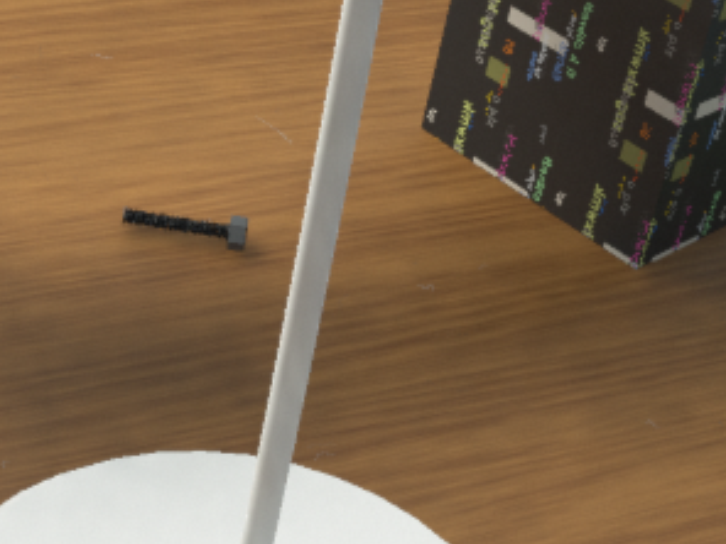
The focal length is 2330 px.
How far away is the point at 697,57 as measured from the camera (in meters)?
0.71

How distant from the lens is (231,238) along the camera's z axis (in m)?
0.72

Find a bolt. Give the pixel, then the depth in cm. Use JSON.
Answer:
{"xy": [192, 226], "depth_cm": 72.0}

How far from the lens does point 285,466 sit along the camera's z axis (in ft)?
1.72

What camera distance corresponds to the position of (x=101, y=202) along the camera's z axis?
2.402 feet
